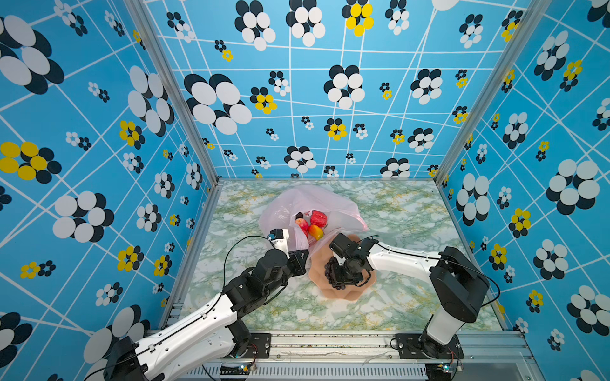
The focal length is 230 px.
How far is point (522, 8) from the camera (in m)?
0.717
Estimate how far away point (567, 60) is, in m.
0.638
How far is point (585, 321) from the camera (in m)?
0.598
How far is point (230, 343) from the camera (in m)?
0.619
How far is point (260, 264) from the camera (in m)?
0.547
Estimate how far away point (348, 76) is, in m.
0.882
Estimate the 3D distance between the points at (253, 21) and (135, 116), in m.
0.479
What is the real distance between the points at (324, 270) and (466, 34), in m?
0.944
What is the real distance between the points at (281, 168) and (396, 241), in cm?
66.2
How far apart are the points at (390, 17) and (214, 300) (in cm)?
95.9
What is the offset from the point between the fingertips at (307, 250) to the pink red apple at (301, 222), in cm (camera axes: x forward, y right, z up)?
23.8, -3.0, 6.9
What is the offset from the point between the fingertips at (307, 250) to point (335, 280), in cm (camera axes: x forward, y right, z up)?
0.5, 9.1, -9.8
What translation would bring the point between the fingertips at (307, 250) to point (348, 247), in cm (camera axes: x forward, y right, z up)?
-4.5, 12.7, 1.9
